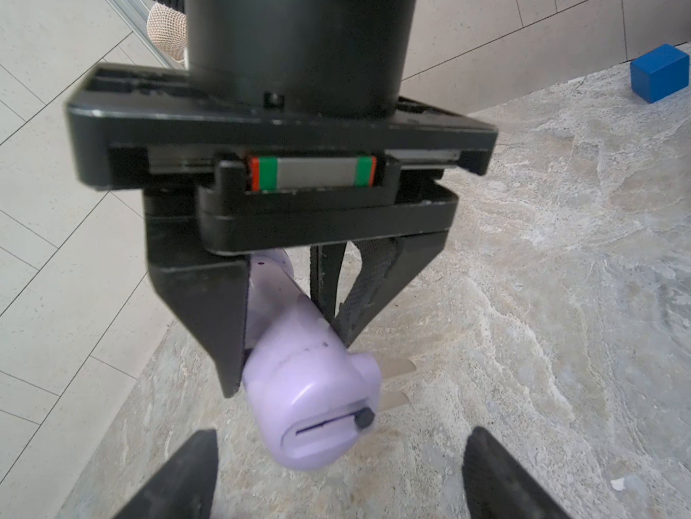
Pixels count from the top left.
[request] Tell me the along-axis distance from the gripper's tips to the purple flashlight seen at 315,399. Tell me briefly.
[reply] About 12 millimetres, forward only.
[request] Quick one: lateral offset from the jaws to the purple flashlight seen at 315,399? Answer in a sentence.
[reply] That's 8 millimetres to the left.
